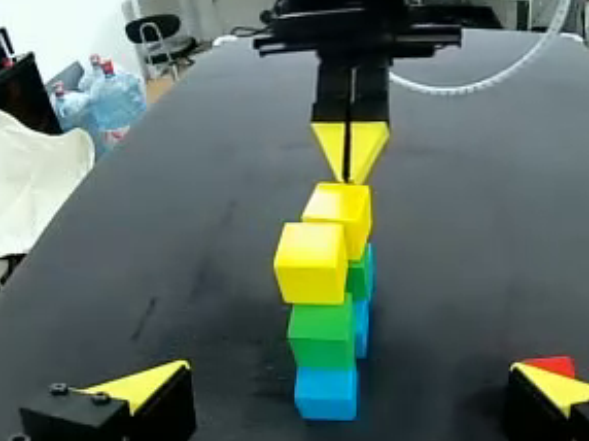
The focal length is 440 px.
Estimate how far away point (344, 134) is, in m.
0.26
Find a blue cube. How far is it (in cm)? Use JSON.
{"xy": [324, 392], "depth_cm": 21.0}
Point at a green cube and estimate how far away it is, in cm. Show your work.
Position in the image: (320, 330)
Endpoints: (289, 337), (352, 334)
Span in pixels = √((352 - 289)² + (337 - 334)²) = 63 px
Physical span ≈ 3.1 cm
Distance from the camera = focal length × physical span / span in pixels = 440 × 3.1 / 63 = 21.7 cm
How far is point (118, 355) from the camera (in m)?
0.27
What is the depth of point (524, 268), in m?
0.30
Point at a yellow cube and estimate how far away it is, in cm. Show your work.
Position in the image: (312, 248)
Endpoints: (310, 223), (310, 303)
Span in pixels = 303 - 223 = 80 px
Physical span ≈ 4.1 cm
Distance from the camera = focal length × physical span / span in pixels = 440 × 4.1 / 80 = 22.5 cm
